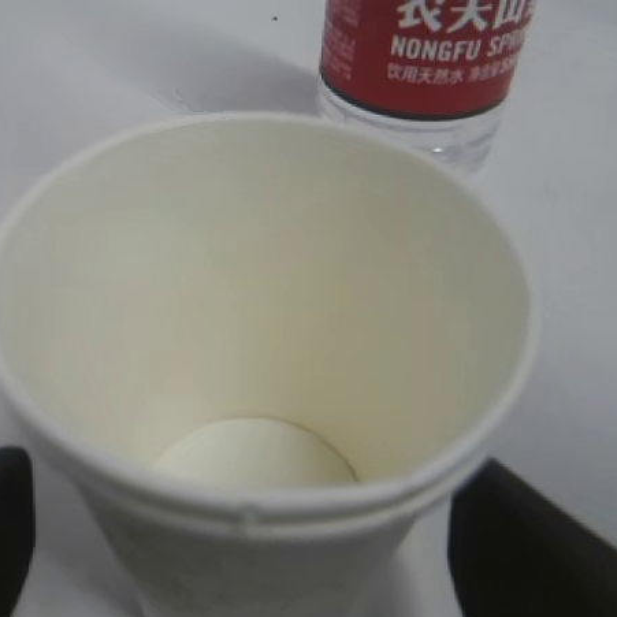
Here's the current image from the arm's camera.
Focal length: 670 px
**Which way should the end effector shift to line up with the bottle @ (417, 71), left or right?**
Right.

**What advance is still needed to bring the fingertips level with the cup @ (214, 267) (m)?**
0.023 m.

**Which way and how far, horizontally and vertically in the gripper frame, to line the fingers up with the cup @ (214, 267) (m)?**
0.007 m left, 0.033 m up.

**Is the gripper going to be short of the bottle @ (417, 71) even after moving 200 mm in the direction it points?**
Nope.

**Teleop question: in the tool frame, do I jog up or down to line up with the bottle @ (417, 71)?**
Up.

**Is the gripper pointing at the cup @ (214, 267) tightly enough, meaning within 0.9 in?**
Nope.

